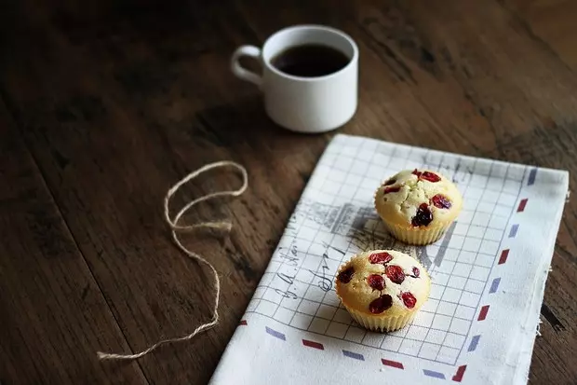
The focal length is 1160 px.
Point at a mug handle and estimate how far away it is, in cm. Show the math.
Position in the image: (243, 70)
Endpoints: (242, 46), (250, 82)
Apparent size = √((250 − 242)² + (82 − 46)²) = 37 px
True size ≈ 3.2 cm
Depth = focal length × true size / apparent size = 1160 × 3.2 / 37 = 100.3 cm
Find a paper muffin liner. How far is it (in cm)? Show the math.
Position in the image: (380, 320)
Endpoints: (351, 316), (409, 322)
Apparent size = √((409 − 351)² + (322 − 316)²) = 58 px
True size ≈ 4.2 cm
Depth = focal length × true size / apparent size = 1160 × 4.2 / 58 = 84.0 cm
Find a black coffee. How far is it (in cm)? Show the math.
Position in the image: (310, 61)
Endpoints: (271, 61), (349, 60)
Apparent size = √((349 − 271)² + (61 − 60)²) = 78 px
True size ≈ 6.7 cm
Depth = focal length × true size / apparent size = 1160 × 6.7 / 78 = 99.6 cm
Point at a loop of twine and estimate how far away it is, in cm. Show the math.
Position in the image: (192, 254)
Endpoints: (141, 356), (223, 160)
Apparent size = √((223 − 141)² + (356 − 160)²) = 212 px
True size ≈ 16.7 cm
Depth = focal length × true size / apparent size = 1160 × 16.7 / 212 = 91.4 cm
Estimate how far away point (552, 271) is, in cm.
85.4
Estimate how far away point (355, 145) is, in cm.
96.9
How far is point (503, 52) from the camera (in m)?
1.046
